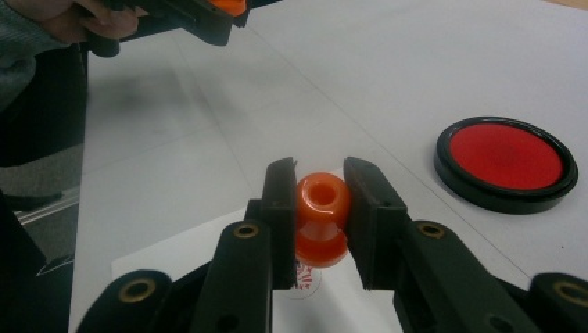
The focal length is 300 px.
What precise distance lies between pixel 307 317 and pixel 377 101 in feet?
0.565

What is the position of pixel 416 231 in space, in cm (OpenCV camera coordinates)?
(2.6, 1.4, 6.4)

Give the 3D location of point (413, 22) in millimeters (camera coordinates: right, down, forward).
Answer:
(136, -162, 339)

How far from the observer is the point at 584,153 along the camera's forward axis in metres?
0.181

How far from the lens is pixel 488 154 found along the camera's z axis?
173mm

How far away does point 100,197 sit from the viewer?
0.665 feet

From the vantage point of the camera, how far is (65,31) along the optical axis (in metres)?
0.227

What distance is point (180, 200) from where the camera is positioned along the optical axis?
0.193 metres

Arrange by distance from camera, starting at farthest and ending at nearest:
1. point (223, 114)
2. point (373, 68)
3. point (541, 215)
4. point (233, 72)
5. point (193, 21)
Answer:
point (233, 72) > point (373, 68) > point (223, 114) > point (193, 21) > point (541, 215)

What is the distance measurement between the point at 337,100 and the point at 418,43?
0.411 ft

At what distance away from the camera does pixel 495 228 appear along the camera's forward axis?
0.153 meters

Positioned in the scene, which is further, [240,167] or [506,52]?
[506,52]

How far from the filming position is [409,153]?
198 mm

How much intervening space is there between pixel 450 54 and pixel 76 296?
335mm

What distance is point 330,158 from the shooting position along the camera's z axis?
20.3cm

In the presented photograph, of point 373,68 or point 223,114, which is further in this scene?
point 373,68

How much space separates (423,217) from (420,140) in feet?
0.208

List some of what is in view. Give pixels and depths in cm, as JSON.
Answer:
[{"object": "orange stamp", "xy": [321, 219], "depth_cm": 8.1}]
